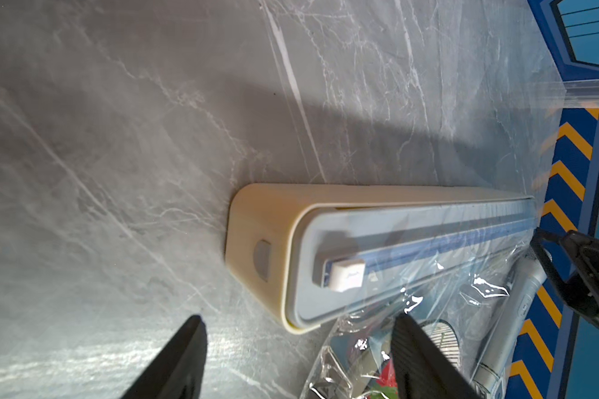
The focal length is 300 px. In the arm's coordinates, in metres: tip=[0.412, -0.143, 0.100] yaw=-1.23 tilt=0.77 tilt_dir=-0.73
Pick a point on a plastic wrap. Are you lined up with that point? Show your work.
Plastic wrap: at (348, 398)
Going straight down, the gripper lands at: (199, 246)
Offset right in the image ~ 0.080 m
Offset up in the image ~ -0.108 m
Image right, in the arm's axes = (cos(yaw), sin(yaw)) = (cos(-1.23), sin(-1.23)) = (0.334, -0.942)
Image up, in the arm's axes = (-sin(yaw), cos(yaw)) = (0.942, 0.334)
Move = offset right * image right + offset up * image up = 0.080 * (0.334, -0.942) + (-0.108) * (0.942, 0.334) = (-0.075, -0.111) m
New position = tip + move = (0.412, -0.143) + (-0.075, -0.111) = (0.337, -0.254) m
Distance to move = sqrt((-0.075)**2 + (-0.111)**2) = 0.134 m
Lined up (within 0.02 m)? 0.134 >= 0.02, so no
